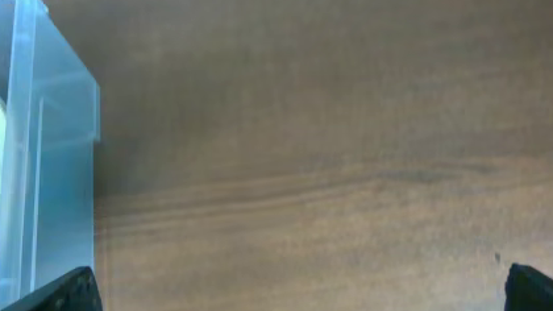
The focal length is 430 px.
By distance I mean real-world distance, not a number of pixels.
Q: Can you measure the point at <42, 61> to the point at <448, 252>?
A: 34.4 centimeters.
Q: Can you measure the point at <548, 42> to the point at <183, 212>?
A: 37.5 centimeters.
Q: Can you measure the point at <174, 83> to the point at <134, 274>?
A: 18.1 centimeters.
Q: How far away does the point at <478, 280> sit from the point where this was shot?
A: 33.0 centimeters.
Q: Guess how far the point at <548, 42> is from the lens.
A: 39.2 centimeters.
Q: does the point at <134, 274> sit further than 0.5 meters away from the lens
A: No.
